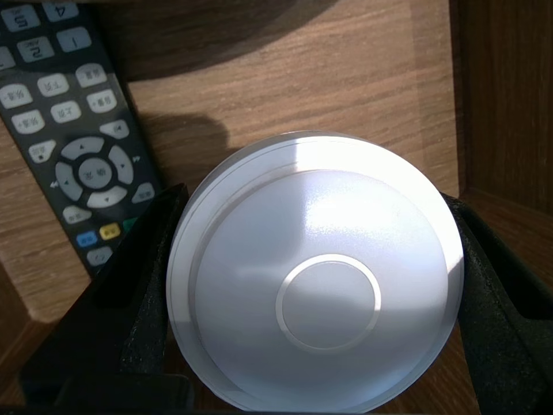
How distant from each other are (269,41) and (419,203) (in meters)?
0.121

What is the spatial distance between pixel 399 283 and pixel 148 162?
0.119 m

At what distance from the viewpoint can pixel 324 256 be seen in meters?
0.085

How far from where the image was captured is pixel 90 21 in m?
0.142

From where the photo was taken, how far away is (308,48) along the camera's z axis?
0.179 m

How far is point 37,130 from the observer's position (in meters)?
0.148

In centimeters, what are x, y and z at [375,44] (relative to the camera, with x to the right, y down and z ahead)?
(4.9, -8.0, 18.4)

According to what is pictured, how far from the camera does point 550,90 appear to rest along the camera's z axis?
148 mm

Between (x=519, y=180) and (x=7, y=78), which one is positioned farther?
(x=519, y=180)

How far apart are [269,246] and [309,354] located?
0.095 feet

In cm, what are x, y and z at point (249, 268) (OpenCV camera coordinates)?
(-0.6, 1.4, 8.5)

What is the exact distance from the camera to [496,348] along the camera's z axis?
7.8cm

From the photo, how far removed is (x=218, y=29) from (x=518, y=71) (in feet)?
0.439

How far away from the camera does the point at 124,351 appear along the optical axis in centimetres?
6.7

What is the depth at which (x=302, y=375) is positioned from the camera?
0.298 feet

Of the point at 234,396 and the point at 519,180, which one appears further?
the point at 519,180
